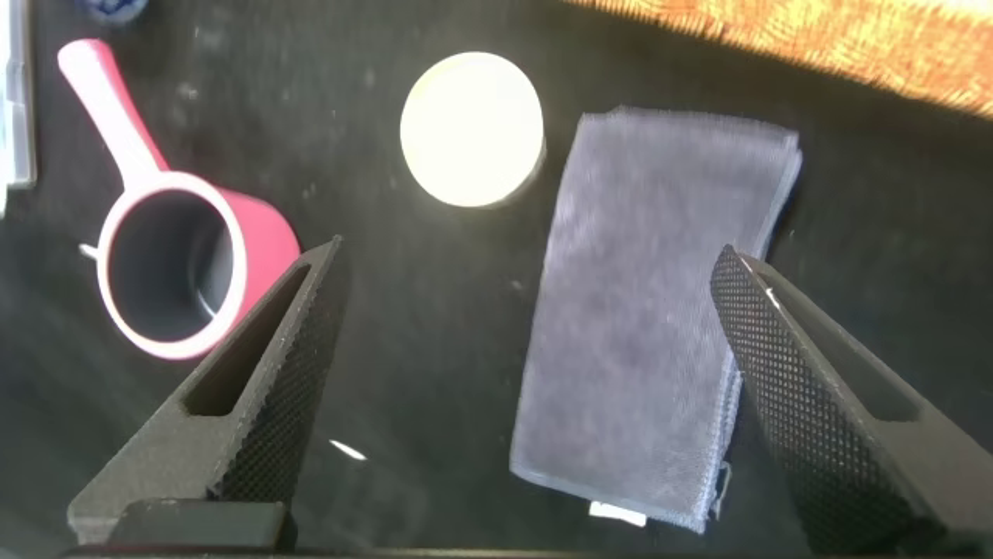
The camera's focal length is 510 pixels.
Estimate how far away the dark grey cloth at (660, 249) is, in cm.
23.0
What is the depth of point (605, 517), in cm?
25.0
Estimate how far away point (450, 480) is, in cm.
27.0
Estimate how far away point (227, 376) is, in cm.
8.7
